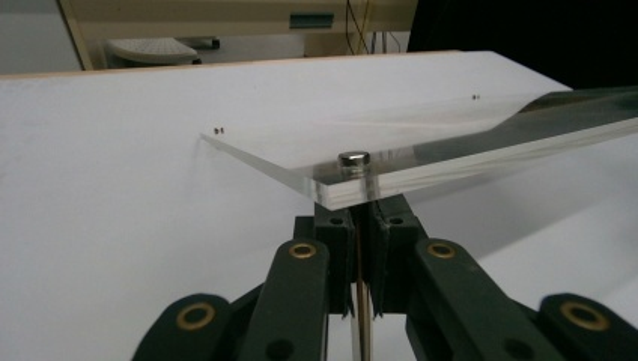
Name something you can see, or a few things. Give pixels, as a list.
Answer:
- metal stud [354,158]

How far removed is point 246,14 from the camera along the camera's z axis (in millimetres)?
1296

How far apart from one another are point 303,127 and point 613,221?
26.9 centimetres

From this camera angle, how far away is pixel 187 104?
319 millimetres

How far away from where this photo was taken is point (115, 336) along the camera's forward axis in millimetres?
151

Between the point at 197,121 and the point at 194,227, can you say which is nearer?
the point at 194,227

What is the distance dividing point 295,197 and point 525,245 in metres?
0.165

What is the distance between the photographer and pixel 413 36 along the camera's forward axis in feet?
4.641

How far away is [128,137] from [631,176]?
46.3 cm

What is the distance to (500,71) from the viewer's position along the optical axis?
1.695 ft

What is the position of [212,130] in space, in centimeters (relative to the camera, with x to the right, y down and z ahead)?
(-9.4, -4.4, 29.1)

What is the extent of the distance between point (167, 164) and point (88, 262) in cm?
9.2

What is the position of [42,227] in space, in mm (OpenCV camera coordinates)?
(-163, 29, 192)

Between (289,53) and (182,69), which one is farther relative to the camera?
(289,53)

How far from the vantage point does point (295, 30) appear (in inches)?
55.94

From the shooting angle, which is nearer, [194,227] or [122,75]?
[194,227]

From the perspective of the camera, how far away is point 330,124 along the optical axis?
318 millimetres

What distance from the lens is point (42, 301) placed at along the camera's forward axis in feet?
0.524
